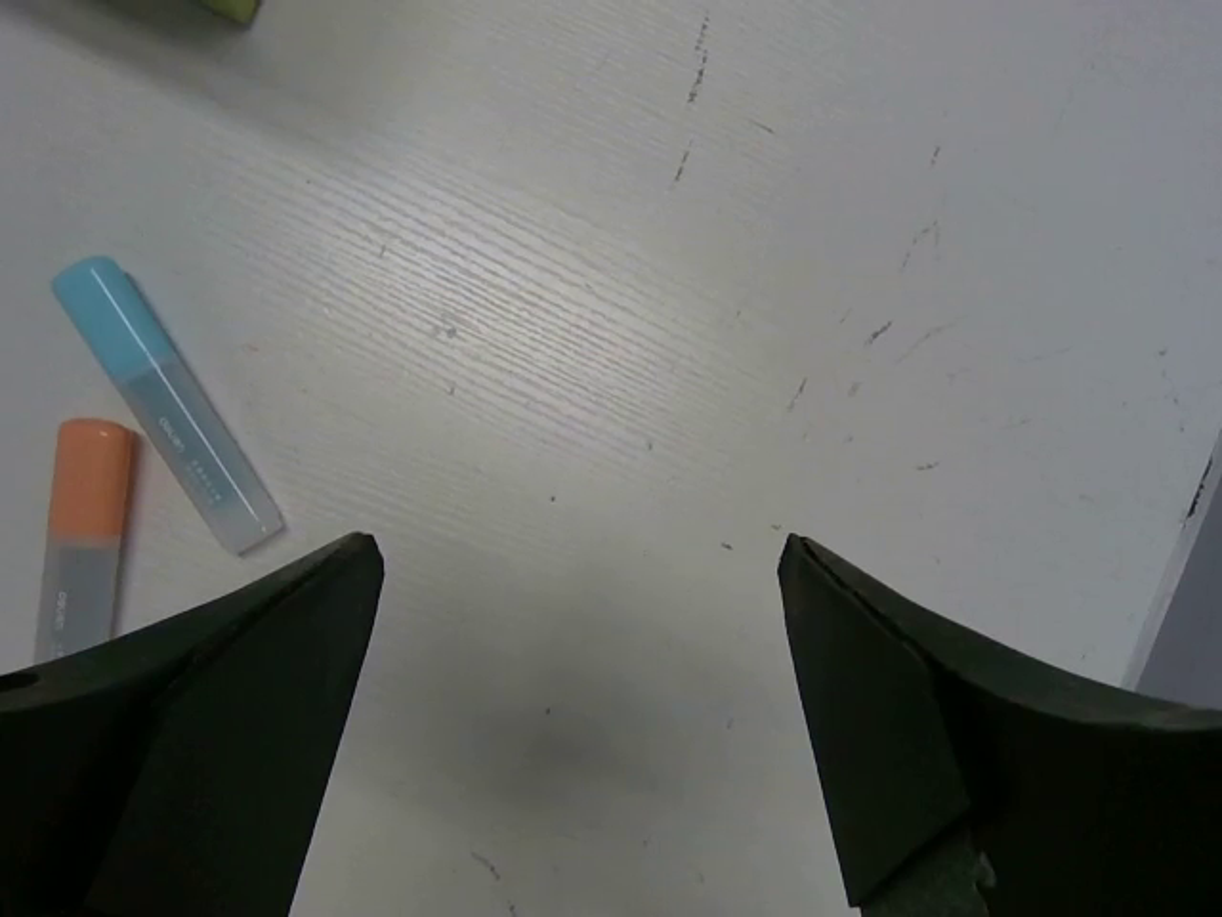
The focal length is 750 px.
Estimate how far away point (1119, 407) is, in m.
0.326
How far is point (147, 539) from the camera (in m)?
0.285
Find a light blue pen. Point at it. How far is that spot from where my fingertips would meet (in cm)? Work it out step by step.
Where the fingertips would meet: pixel (579, 553), depth ≈ 14.9 cm
Light blue pen: pixel (100, 297), depth ≈ 26.6 cm
Forward = object depth - fingertip depth = 26.6 - 14.9 = 11.7 cm
Right of the fingertips ≈ -17.8 cm
Down from the fingertips ≈ -7.9 cm
Straight-line distance = √(forward² + right² + down²) = √(11.7² + (-17.8)² + (-7.9)²) = 22.7 cm
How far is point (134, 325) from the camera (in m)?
0.267
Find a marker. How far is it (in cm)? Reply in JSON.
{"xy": [90, 478], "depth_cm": 26.8}
